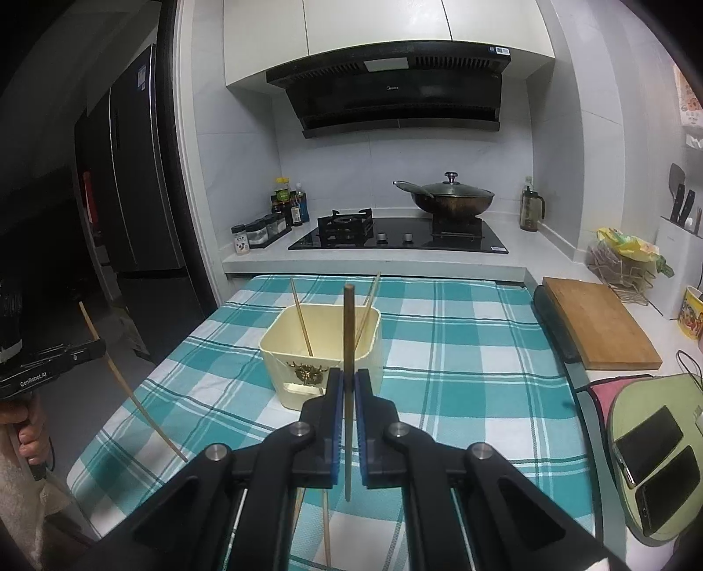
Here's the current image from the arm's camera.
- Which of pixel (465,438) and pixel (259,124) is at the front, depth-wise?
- Pixel (465,438)
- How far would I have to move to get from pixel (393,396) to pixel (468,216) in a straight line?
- 0.705 meters
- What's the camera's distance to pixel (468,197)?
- 0.758 meters
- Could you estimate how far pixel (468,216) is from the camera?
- 0.828 meters
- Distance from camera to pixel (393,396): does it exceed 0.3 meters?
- Yes
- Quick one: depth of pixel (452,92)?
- 0.740 meters
